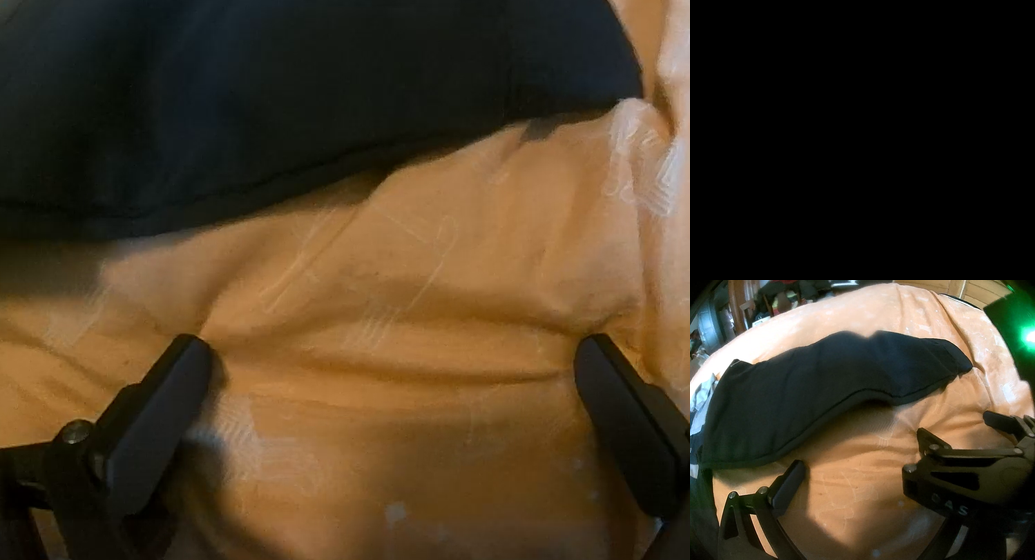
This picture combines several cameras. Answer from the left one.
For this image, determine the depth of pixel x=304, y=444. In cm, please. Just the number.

10.5

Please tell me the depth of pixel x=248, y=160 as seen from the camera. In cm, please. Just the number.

11.7

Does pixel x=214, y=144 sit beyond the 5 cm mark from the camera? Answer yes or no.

Yes.

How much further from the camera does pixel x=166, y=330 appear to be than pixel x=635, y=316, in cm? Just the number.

2.0

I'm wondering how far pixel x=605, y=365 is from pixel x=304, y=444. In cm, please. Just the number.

7.8

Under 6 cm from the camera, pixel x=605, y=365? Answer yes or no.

No.

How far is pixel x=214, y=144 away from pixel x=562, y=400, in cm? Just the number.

12.2

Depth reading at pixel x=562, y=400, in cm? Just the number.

10.4

